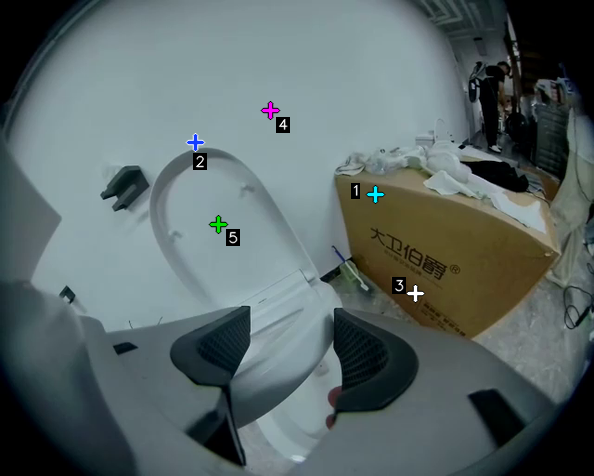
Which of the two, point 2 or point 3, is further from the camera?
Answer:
point 3
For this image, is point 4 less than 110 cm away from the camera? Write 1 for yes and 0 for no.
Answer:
1
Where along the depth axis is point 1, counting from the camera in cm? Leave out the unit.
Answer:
44.9
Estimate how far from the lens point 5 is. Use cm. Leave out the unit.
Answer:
37.8
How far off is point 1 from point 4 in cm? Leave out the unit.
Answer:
50.5
